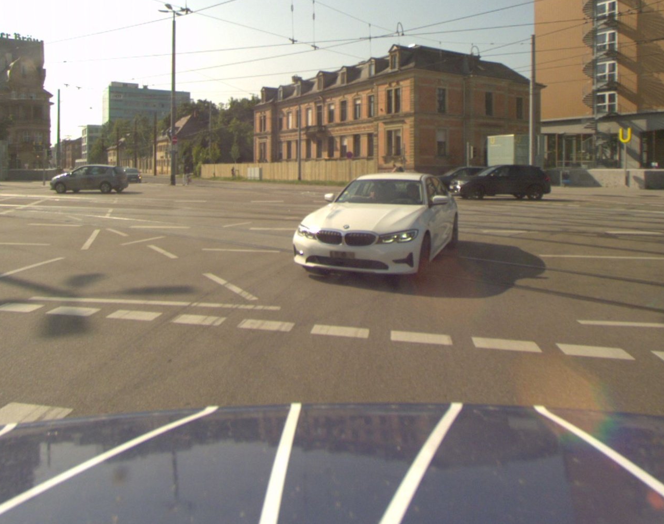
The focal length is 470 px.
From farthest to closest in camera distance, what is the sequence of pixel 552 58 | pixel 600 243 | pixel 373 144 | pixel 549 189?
pixel 552 58 > pixel 373 144 > pixel 549 189 > pixel 600 243

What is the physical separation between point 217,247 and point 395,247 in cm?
443

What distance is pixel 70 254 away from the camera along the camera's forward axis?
28.7 ft

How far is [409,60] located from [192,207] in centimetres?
3478

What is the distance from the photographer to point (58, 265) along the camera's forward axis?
7786mm

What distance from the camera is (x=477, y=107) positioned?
47.4m

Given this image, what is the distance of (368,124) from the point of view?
167ft

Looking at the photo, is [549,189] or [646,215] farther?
[549,189]

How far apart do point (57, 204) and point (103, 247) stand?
12392 mm

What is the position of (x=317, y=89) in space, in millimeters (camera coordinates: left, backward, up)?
(2164, -62069, 23643)

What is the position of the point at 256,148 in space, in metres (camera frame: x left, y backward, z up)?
(12.16, -72.68, 17.94)

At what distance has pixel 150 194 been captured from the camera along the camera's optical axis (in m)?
24.9

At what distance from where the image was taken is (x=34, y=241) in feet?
32.9

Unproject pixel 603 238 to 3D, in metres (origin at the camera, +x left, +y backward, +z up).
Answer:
(-6.47, -12.07, 0.67)

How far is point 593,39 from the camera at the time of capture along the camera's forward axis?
184 ft

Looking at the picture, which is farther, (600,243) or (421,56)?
(421,56)

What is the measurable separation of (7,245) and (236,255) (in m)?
5.03

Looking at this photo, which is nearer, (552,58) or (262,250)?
(262,250)

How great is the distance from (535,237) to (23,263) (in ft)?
36.8

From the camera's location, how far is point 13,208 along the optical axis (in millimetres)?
17433

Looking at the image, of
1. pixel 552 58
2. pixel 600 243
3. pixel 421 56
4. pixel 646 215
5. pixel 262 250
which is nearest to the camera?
pixel 262 250

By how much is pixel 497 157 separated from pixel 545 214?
25408mm

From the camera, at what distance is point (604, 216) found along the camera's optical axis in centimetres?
1696
